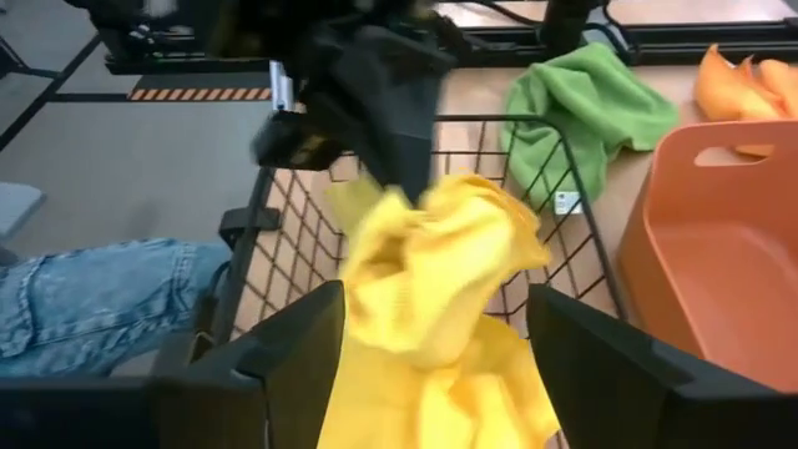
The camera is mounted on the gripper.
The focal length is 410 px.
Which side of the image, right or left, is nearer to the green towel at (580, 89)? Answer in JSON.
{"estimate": "right"}
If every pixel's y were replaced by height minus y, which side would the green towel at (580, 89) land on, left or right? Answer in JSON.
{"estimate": "right"}
